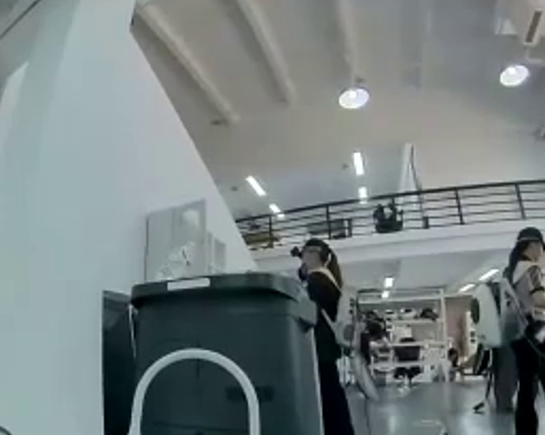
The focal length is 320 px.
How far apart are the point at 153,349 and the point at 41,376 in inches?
14.18

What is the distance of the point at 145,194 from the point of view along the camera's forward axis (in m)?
2.55

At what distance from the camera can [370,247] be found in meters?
5.77

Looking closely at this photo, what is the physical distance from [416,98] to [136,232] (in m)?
5.60

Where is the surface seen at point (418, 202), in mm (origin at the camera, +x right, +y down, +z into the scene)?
(2599, -337, 5728)

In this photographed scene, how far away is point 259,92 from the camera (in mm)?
6256

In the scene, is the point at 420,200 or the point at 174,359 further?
the point at 420,200

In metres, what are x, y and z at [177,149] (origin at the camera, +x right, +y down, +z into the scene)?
(-0.946, -0.716, 3.241)

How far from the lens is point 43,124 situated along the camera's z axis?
0.70 metres

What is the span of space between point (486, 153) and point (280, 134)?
12.324 ft

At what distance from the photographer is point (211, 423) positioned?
715 millimetres

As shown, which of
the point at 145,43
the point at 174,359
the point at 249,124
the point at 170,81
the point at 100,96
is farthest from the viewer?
the point at 249,124

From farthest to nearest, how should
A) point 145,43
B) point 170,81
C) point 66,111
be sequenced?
1. point 170,81
2. point 145,43
3. point 66,111

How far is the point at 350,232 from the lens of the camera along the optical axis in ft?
19.93

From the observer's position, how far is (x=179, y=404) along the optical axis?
2.474ft

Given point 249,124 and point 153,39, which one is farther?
point 249,124

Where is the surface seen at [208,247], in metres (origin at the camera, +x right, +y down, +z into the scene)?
(-0.466, 0.210, 2.340)

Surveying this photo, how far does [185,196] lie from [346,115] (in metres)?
4.05

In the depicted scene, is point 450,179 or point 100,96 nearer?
point 100,96

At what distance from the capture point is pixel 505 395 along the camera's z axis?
102.76 inches

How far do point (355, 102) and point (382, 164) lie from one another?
123.2 centimetres

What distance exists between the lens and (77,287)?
0.68 m

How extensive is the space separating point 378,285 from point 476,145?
10.427 ft
